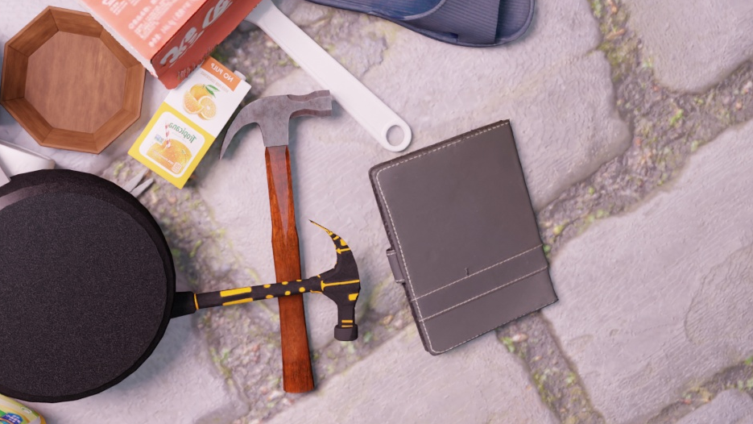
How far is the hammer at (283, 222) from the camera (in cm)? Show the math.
Edges: (309, 92), (288, 392)
True size across the view: about 29.9 cm
Size in pixels = sqrt((309 - 288)^2 + (392 - 92)^2) = 301 px
Focal length: about 740 px
Depth = focal length * true size / size in pixels = 740 * 29.9 / 301 = 73.5 cm
